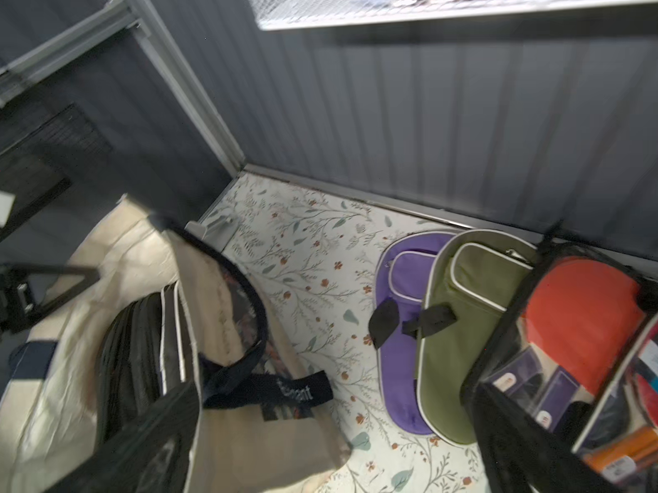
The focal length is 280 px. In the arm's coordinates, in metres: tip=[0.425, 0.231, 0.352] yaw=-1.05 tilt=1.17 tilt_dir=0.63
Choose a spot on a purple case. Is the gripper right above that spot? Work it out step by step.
Purple case: pixel (406, 260)
Where the gripper would land: (409, 464)
Offset right in the picture ≈ 0.036 m
Offset up in the picture ≈ 0.256 m
Picture right, in the arm's axes = (cos(yaw), sin(yaw)) = (cos(-1.05), sin(-1.05)) = (0.498, -0.867)
Picture up, in the arm's axes = (-sin(yaw), cos(yaw)) = (0.867, 0.498)
Move = offset right * picture right + offset up * picture up = 0.036 * (0.498, -0.867) + 0.256 * (0.867, 0.498) = (0.240, 0.096) m
New position = tip + move = (0.425, 0.231) + (0.240, 0.096) = (0.665, 0.327) m
Distance to move = sqrt(0.240^2 + 0.096^2) = 0.258 m
Lined up (within 0.02 m)? 0.258 >= 0.02, so no
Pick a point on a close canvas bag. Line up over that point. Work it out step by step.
Close canvas bag: pixel (40, 436)
Where the gripper would land: (409, 464)
Offset right in the picture ≈ -0.366 m
Offset up in the picture ≈ 0.014 m
Picture right, in the arm's axes = (cos(yaw), sin(yaw)) = (cos(-1.05), sin(-1.05)) = (0.498, -0.867)
Picture up, in the arm's axes = (-sin(yaw), cos(yaw)) = (0.867, 0.498)
Move = offset right * picture right + offset up * picture up = -0.366 * (0.498, -0.867) + 0.014 * (0.867, 0.498) = (-0.170, 0.324) m
New position = tip + move = (0.425, 0.231) + (-0.170, 0.324) = (0.255, 0.555) m
Distance to move = sqrt((-0.170)^2 + 0.324^2) = 0.366 m
Lined up to begin with (within 0.02 m)? 0.366 >= 0.02, so no
